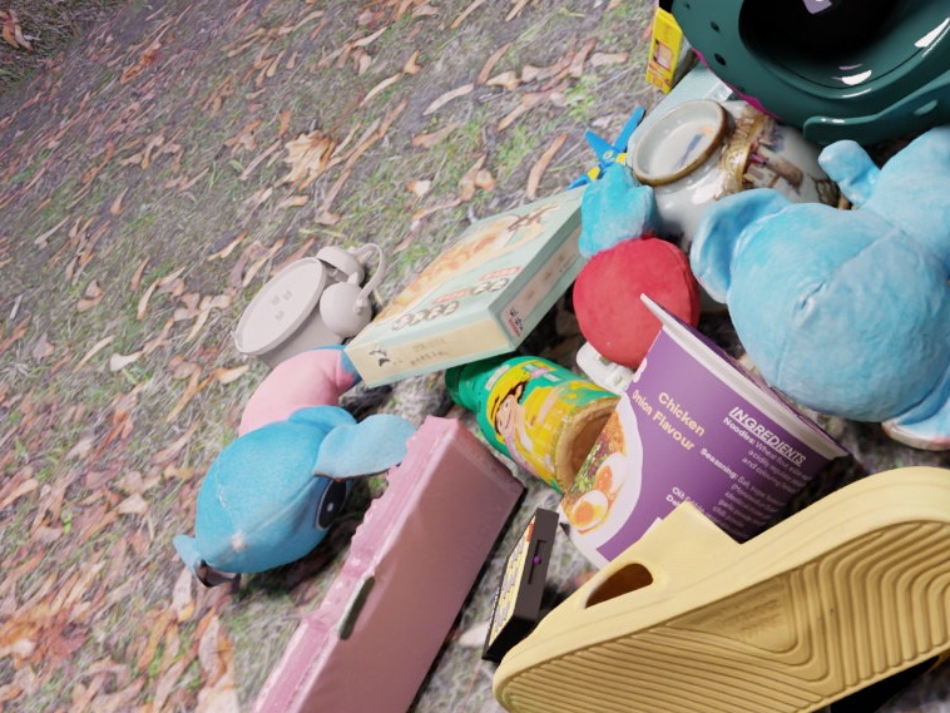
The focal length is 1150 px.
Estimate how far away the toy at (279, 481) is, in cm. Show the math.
Edges: (356, 373), (177, 552)
Physical span ~ 18.9 cm
Span in pixels = sqrt((356 - 177)**2 + (552 - 373)**2) = 253 px
Depth = focal length * physical span / span in pixels = 1150 * 18.9 / 253 = 85.9 cm
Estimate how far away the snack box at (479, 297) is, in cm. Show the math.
Edges: (370, 387), (581, 185)
Physical span ~ 21.6 cm
Span in pixels = sqrt((581 - 370)**2 + (387 - 185)**2) = 292 px
Depth = focal length * physical span / span in pixels = 1150 * 21.6 / 292 = 85.1 cm
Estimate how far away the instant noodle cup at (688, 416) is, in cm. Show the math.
Edges: (576, 547), (763, 382)
Physical span ~ 13.3 cm
Span in pixels = sqrt((763 - 576)**2 + (547 - 382)**2) = 249 px
Depth = focal length * physical span / span in pixels = 1150 * 13.3 / 249 = 61.4 cm
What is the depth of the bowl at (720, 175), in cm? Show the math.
Edges: (654, 198), (819, 150)
Physical span ~ 11.5 cm
Span in pixels = sqrt((819 - 654)**2 + (198 - 150)**2) = 172 px
Depth = focal length * physical span / span in pixels = 1150 * 11.5 / 172 = 76.9 cm
